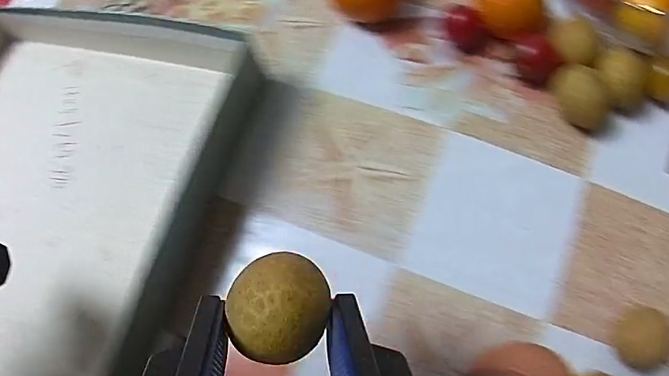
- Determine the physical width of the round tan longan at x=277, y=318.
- 1.0 in
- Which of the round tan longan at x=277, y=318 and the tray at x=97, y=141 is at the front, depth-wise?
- the round tan longan
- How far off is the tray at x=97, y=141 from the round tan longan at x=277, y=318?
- 6.7 in
